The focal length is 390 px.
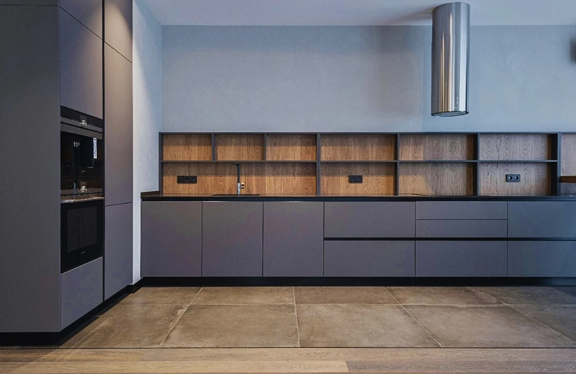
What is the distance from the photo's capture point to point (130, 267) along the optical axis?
3.34 metres

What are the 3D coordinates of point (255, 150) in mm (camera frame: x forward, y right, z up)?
(4203, -355, 397)

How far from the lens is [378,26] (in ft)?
13.7

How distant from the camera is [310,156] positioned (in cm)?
421

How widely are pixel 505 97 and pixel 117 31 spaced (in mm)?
3825

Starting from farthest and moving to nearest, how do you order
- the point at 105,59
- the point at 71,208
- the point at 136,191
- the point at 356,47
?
1. the point at 356,47
2. the point at 136,191
3. the point at 105,59
4. the point at 71,208

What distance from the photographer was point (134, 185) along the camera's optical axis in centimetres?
343

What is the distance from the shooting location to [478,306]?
10.0ft

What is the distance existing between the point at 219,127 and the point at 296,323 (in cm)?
231

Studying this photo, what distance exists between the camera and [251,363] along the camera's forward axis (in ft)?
6.91

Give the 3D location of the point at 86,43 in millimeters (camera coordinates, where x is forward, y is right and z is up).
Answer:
(2594, -1341, 956)

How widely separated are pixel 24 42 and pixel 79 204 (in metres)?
0.99

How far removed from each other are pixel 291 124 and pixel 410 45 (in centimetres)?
152

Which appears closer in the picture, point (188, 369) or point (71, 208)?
point (188, 369)

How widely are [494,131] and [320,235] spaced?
2241 mm

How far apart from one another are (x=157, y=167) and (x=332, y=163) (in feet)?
6.06

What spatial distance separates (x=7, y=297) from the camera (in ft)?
7.39

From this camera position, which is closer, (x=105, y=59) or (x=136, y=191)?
(x=105, y=59)

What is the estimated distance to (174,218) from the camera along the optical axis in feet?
11.7

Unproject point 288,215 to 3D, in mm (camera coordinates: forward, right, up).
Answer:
(3588, 3, -261)

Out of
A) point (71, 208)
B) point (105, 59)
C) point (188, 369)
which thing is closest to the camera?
point (188, 369)

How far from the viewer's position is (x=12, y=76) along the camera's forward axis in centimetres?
224
